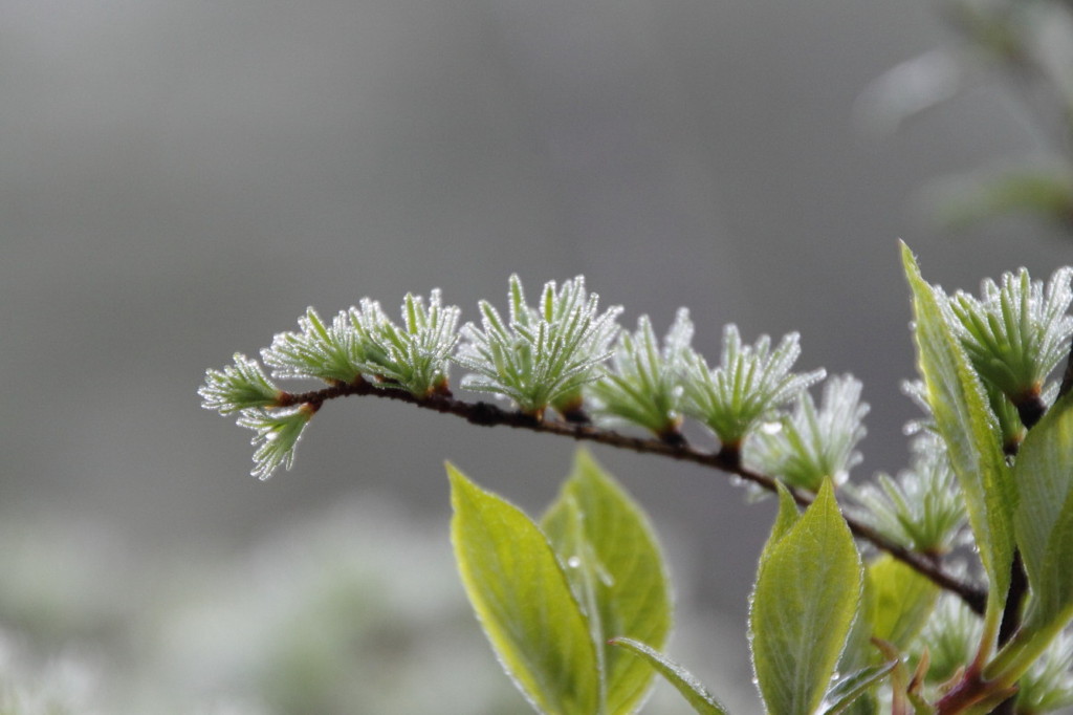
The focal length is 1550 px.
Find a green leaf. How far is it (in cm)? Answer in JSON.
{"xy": [966, 434], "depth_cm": 17.6}
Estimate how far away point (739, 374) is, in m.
0.20
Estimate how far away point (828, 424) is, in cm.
21.2
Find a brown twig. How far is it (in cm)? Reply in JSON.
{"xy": [631, 443], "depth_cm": 19.4}
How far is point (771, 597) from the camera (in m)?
0.18
